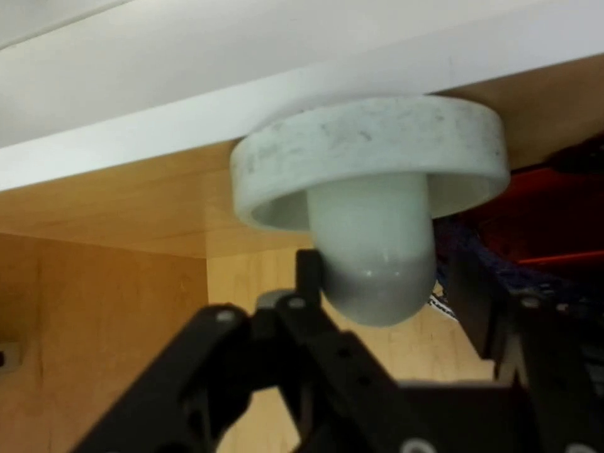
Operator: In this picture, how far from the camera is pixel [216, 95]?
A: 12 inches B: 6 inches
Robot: B
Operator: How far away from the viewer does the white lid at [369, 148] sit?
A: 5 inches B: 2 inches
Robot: A
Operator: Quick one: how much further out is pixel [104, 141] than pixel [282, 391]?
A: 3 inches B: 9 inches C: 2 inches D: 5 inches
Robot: C
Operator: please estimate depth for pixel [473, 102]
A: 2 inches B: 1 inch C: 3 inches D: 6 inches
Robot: D
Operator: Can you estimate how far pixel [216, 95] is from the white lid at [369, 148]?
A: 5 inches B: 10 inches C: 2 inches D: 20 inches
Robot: C
